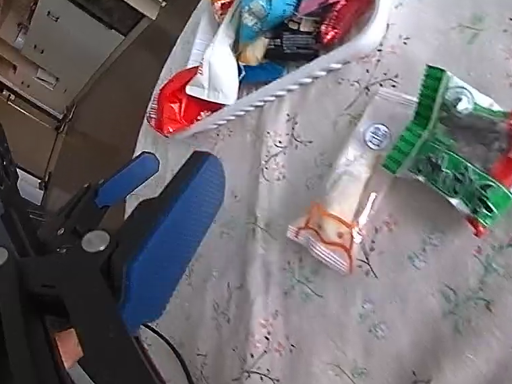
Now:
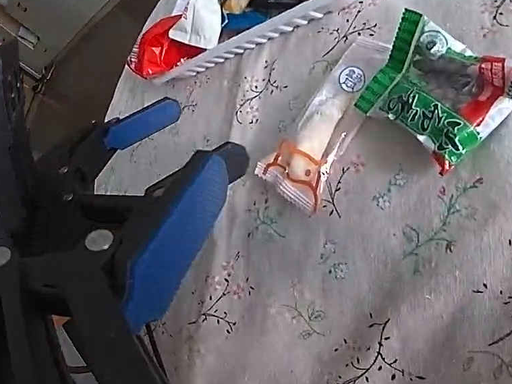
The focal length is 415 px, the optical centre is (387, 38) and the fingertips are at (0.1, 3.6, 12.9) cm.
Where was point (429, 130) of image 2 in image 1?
[461, 194]
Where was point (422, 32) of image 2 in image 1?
[446, 89]
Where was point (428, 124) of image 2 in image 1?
[460, 187]
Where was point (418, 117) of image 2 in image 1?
[449, 179]
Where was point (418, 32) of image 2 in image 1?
[442, 89]
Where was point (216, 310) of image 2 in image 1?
[259, 367]
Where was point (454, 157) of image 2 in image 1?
[489, 220]
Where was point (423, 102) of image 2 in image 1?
[453, 164]
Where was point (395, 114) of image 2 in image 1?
[425, 176]
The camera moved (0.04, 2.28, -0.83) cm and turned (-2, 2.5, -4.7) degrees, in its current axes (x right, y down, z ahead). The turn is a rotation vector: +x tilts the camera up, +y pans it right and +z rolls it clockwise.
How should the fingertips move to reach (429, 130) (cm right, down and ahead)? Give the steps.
In image 1: (461, 194)
Lens distortion: too large to triangulate
Depth ≈ 18.1 cm
Right of the camera = (x − centre x) × depth ÷ focal length = (429 − 387) × 18.1 ÷ 415 = 1.8 cm
Down from the camera = (y − centre y) × depth ÷ focal length = (130 − 38) × 18.1 ÷ 415 = 4.0 cm
Offset = (right, down, depth) − fingertips = (1.8, 4.0, 18.1) − (0.1, 3.6, 12.9) = (1.7, 0.4, 5.2) cm
Would closing now pinch that exact spot? no
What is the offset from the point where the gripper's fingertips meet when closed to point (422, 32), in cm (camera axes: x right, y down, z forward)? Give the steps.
In image 1: (446, 89)
Lens distortion: small
Corrected for the turn = (446, 89) rotated by (2, -2.5, 4.7) degrees = (424, 78)
Disparity in y = 78 − 32 = 46 px
Pixels from centre = 78 − 38 = 40 px
Depth = (focal length × move down − pixels from centre × move ahead) ÷ disparity = (415 × 2.28 − 40 × (-0.83)) ÷ 46 = (946.2 − (-33.2)) ÷ 46 = 979.4 ÷ 46 = 21.3 cm
Right of the camera = (x − centre x) × depth ÷ focal length = (422 − 387) × 21.3 ÷ 415 = 1.8 cm
Down from the camera = (y − centre y) × depth ÷ focal length = (32 − 38) × 21.3 ÷ 415 = -0.3 cm
Offset = (right, down, depth) − fingertips = (1.8, -0.3, 21.3) − (0.1, 3.6, 12.9) = (1.7, -3.9, 8.4) cm
Would closing now pinch that exact spot? no
